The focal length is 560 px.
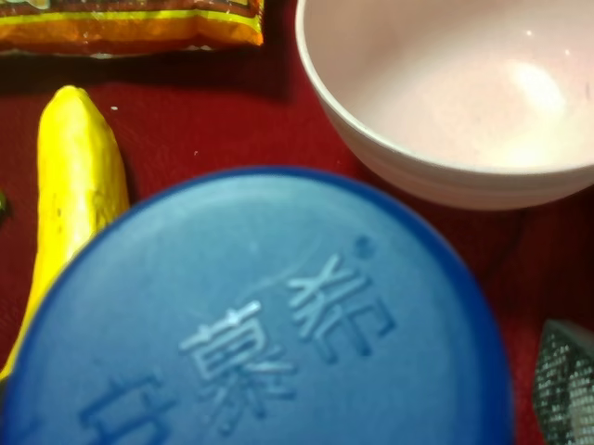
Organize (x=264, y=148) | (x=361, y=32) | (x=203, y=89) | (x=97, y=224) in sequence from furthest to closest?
(x=203, y=89) → (x=264, y=148) → (x=361, y=32) → (x=97, y=224)

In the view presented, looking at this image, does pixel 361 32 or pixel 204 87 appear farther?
pixel 204 87

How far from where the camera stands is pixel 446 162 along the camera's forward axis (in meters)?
0.175

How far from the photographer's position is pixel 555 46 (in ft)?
0.841

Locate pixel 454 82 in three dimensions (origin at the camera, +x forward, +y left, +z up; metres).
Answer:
(0.267, -0.073, 0.066)

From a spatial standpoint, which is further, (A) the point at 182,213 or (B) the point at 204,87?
(B) the point at 204,87

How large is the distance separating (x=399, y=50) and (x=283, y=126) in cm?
6.5

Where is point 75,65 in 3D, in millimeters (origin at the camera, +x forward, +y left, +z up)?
(315, 123, 87)

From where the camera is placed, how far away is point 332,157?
0.265 m

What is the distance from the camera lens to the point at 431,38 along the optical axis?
27.0 centimetres

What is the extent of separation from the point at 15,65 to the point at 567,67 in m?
0.288

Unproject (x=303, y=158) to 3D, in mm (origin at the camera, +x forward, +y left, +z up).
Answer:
(267, -2, 30)

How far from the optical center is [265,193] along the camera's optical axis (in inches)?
2.37

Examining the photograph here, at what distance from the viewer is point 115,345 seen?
5.4 centimetres

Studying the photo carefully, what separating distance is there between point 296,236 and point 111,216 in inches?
7.69

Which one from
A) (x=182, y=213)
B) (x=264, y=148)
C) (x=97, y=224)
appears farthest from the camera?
(x=264, y=148)

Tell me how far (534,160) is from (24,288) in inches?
9.09

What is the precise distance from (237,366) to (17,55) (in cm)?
31.3

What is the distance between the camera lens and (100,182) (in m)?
0.240

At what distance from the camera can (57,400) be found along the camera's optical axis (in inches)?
2.08

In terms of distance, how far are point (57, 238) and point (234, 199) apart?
0.186 metres

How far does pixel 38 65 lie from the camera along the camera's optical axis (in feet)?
1.047

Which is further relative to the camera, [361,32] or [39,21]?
[39,21]
